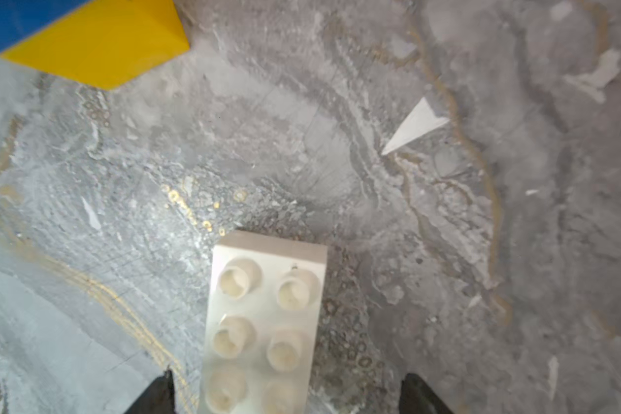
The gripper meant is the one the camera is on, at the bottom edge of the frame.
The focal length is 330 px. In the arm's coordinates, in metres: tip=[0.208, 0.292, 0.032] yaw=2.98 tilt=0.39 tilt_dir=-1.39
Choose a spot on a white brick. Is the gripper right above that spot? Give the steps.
White brick: at (260, 357)
Where the gripper would land: (291, 396)
Offset right in the image ≈ -0.009 m
Offset up in the image ≈ 0.011 m
Image right, in the arm's axes = (cos(yaw), sin(yaw)) = (cos(2.98), sin(2.98)) = (-0.987, 0.161)
Image up, in the arm's axes = (-sin(yaw), cos(yaw)) = (-0.161, -0.987)
Move = offset right × image right + offset up × image up = -0.009 × (-0.987, 0.161) + 0.011 × (-0.161, -0.987) = (0.007, -0.012) m
Goal = tip + move = (0.208, 0.292) + (0.007, -0.012) = (0.215, 0.280) m
Length of the move = √(0.007² + (-0.012)²) = 0.014 m
Lined up (within 0.02 m)? 0.014 < 0.02, so yes
